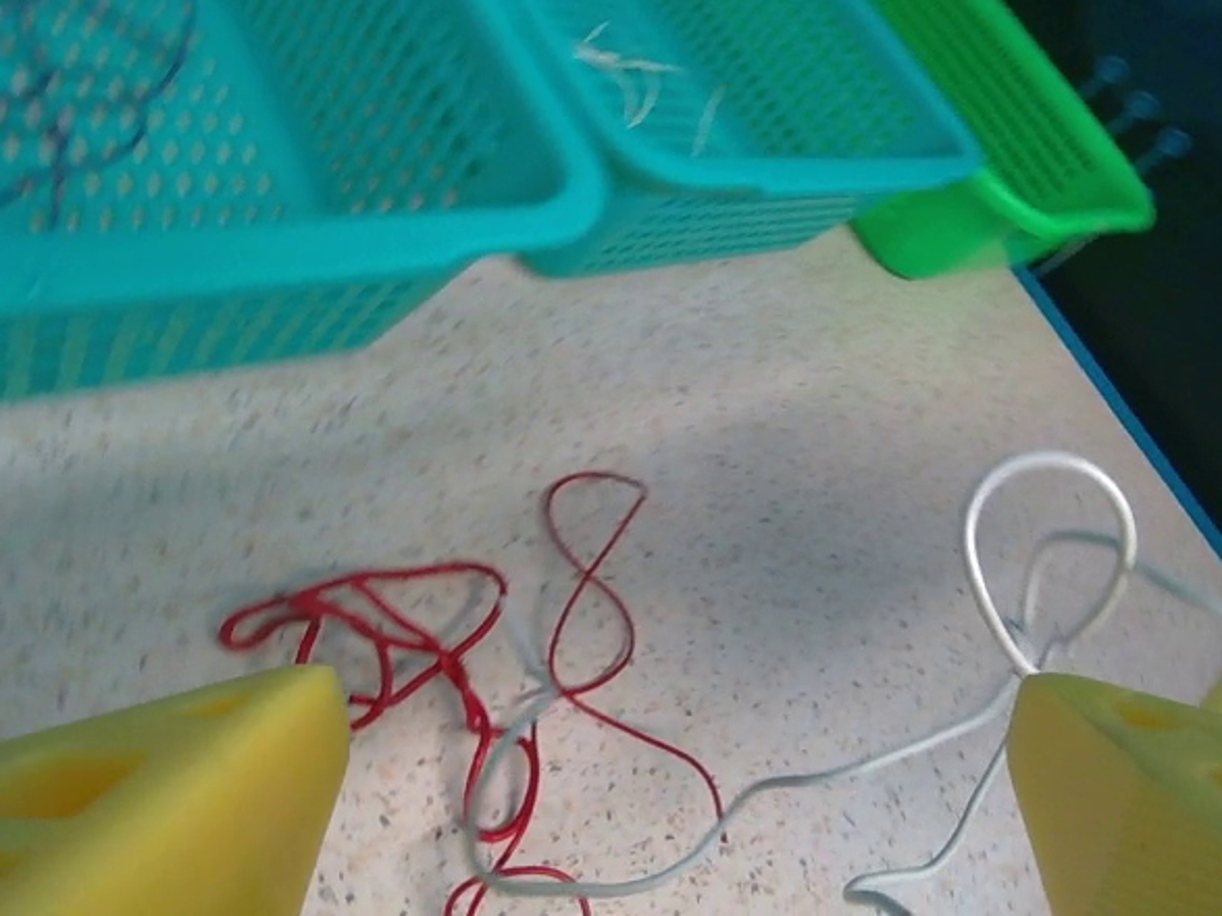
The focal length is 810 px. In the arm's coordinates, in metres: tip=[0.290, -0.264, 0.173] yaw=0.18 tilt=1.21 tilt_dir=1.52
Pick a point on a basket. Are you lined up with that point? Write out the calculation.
Basket: pixel (275, 123)
Where the gripper would land if lowered vertically: (333, 890)
Offset right in the image ~ -0.093 m
Offset up in the image ~ 0.250 m
Image right, in the arm's axes = (cos(yaw), sin(yaw)) = (cos(0.18), sin(0.18)) = (0.984, 0.179)
Image up, in the arm's axes = (-sin(yaw), cos(yaw)) = (-0.179, 0.984)
Move = offset right * image right + offset up * image up = -0.093 * (0.984, 0.179) + 0.250 * (-0.179, 0.984) = (-0.136, 0.229) m
Target = tip + move = (0.290, -0.264) + (-0.136, 0.229) = (0.154, -0.035) m
Length of the move = sqrt((-0.136)**2 + 0.229**2) = 0.266 m
Lined up (within 0.02 m)? 0.266 >= 0.02, so no
